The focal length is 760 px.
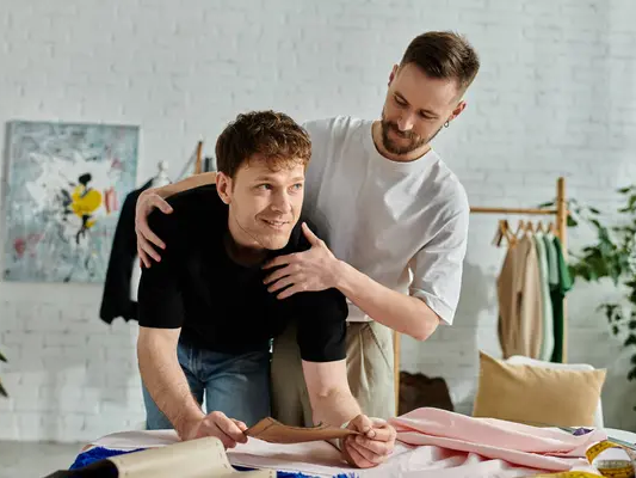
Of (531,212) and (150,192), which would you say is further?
(531,212)

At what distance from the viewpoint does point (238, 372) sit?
6.81 ft

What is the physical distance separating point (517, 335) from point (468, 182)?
1.05m

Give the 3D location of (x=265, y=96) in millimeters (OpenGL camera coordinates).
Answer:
(-321, 871, -4648)

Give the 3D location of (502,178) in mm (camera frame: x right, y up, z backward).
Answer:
(1142, 372, -4702)

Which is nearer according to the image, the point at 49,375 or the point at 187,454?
the point at 187,454

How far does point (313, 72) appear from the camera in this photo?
465 cm

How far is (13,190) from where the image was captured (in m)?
4.57

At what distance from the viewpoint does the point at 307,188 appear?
86.8 inches

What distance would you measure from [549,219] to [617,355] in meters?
0.95

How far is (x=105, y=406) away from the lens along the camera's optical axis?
15.0 ft

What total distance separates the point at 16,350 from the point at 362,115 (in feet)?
8.29

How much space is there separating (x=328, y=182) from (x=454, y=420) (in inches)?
30.8

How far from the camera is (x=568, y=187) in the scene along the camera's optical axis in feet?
15.6

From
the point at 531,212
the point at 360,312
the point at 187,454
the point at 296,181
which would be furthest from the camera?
the point at 531,212

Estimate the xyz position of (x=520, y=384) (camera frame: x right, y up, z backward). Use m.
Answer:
(0.95, -0.68, -3.55)

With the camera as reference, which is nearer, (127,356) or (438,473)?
(438,473)

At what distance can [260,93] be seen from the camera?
464 centimetres

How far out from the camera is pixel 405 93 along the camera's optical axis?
6.50 feet

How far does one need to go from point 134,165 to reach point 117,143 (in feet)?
0.53

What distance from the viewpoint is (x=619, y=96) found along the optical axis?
4758 mm

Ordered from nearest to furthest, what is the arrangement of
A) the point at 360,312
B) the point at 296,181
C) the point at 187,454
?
1. the point at 187,454
2. the point at 296,181
3. the point at 360,312

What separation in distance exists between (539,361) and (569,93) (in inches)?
70.6
